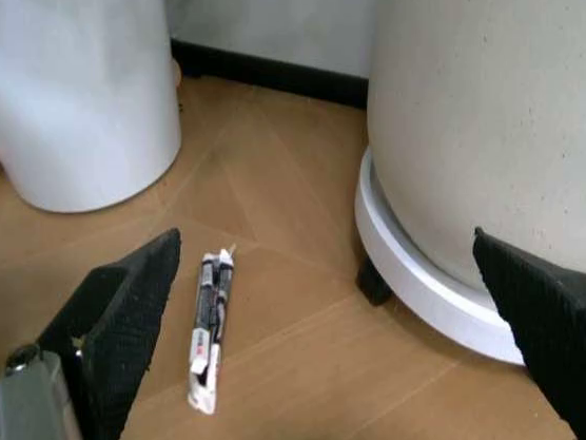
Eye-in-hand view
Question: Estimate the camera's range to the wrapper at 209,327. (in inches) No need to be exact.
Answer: 18 inches

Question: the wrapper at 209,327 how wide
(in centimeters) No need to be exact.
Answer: 4 centimeters

